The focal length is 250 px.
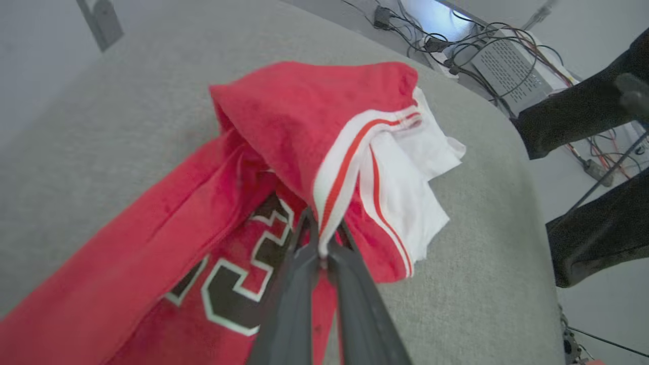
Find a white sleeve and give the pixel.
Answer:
(406, 203)

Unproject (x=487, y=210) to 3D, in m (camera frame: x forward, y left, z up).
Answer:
(0.251, -0.167, -0.036)

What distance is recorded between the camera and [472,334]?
18.6cm

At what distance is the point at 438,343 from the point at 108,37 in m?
0.47

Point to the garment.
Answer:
(299, 117)

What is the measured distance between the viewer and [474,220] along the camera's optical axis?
0.779 ft

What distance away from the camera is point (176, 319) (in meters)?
0.13

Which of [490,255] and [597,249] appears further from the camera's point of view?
[597,249]

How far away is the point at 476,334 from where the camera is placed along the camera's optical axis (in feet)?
0.62

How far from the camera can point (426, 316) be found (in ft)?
0.58

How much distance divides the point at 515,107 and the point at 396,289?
119.7 cm

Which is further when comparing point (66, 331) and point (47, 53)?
point (47, 53)

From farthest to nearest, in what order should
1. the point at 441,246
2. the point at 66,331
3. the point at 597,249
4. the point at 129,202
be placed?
the point at 597,249 → the point at 441,246 → the point at 129,202 → the point at 66,331

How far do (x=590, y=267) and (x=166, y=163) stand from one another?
0.88m

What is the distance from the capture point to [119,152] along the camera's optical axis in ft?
0.56

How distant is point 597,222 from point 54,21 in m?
1.00

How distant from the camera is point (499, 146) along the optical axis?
306mm

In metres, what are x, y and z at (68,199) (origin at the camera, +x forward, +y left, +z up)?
(0.149, 0.158, -0.015)

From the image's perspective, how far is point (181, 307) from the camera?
0.423ft
